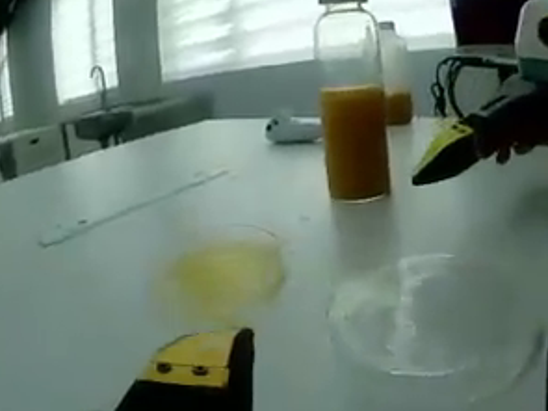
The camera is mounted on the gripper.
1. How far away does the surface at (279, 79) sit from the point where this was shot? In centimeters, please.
Maybe 161.2 cm.
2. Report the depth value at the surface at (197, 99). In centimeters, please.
The depth is 200.9 cm.
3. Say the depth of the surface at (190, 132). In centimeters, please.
Depth: 101.9 cm.
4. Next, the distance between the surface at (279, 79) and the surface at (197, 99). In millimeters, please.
That's roughly 585 mm.
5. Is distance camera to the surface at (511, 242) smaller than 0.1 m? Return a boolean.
False
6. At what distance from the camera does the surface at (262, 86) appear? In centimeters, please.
The depth is 168.3 cm.
